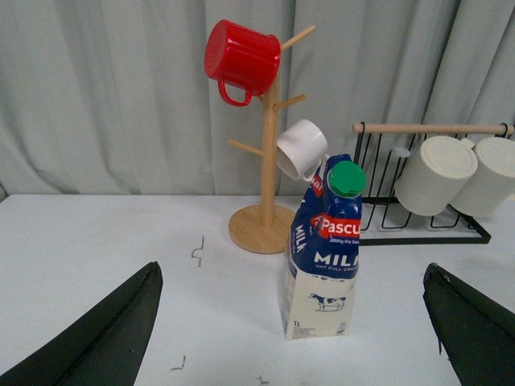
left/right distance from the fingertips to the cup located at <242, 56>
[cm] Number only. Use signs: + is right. -2.5
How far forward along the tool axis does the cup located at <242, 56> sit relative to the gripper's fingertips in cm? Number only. 31.1
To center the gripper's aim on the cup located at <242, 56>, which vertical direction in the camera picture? up
